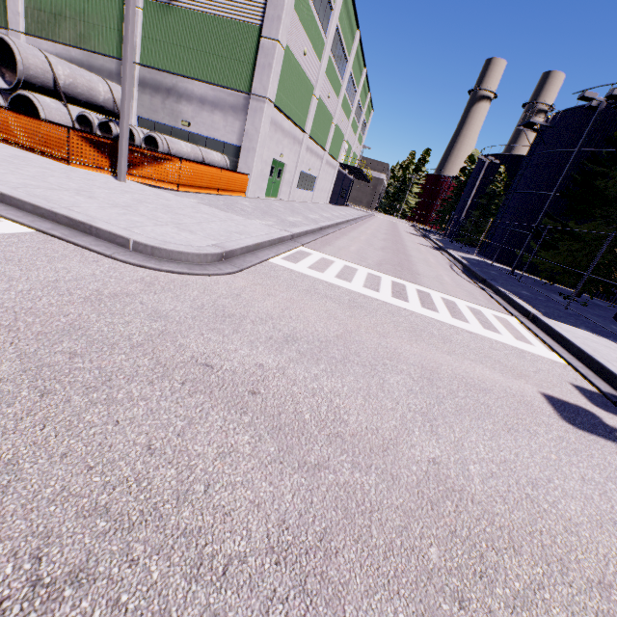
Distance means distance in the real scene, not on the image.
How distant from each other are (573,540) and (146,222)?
287 inches

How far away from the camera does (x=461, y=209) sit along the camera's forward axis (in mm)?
46812

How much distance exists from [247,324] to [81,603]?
9.36ft

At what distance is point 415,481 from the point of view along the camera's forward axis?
2.36 metres

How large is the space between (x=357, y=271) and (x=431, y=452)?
6.35 metres

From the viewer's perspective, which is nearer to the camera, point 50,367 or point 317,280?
point 50,367

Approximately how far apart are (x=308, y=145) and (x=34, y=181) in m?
22.6

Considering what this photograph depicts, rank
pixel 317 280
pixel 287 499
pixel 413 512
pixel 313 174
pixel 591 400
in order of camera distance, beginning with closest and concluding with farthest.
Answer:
pixel 287 499 < pixel 413 512 < pixel 591 400 < pixel 317 280 < pixel 313 174

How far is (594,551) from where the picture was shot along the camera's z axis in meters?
2.23

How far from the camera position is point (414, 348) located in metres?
4.73

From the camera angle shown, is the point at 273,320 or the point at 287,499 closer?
the point at 287,499

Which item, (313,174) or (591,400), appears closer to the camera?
(591,400)

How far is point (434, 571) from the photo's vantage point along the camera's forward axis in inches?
70.7

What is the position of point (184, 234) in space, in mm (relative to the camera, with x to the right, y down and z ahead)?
(-2428, -1446, 6047)

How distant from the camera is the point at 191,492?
5.98ft

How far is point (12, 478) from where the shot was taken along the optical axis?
5.34 feet

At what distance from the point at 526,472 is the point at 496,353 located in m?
3.16

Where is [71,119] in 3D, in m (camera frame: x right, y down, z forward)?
(-10.57, -8.46, 13.77)

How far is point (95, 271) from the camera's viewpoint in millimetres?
4125

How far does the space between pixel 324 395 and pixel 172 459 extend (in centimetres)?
147

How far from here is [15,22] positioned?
59.8ft

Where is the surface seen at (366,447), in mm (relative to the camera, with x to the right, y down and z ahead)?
(481, 1149, 2545)

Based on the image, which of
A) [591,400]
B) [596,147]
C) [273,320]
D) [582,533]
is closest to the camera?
[582,533]
